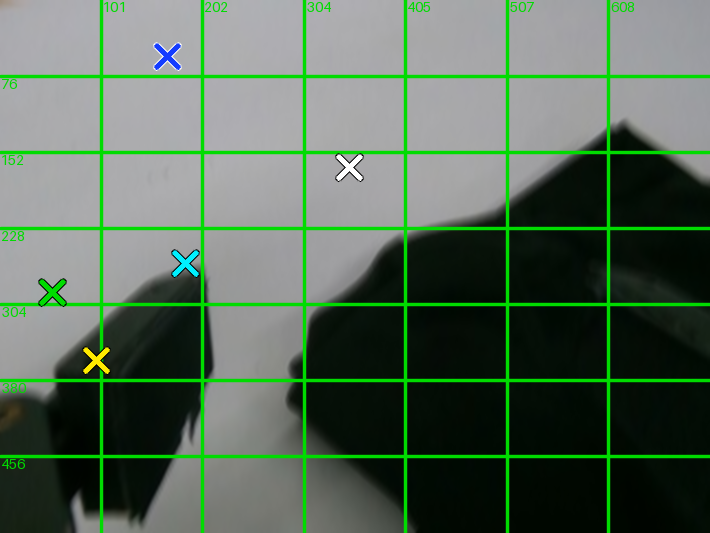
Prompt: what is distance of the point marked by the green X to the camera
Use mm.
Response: 148 millimeters.

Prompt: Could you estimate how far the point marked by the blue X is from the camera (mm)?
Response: 238 millimeters.

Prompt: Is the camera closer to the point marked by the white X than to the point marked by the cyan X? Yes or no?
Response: No.

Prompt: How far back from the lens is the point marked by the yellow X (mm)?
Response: 65 millimeters.

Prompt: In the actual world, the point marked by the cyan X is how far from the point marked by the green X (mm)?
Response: 41 millimeters.

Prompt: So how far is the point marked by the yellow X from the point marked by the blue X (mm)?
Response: 217 millimeters.

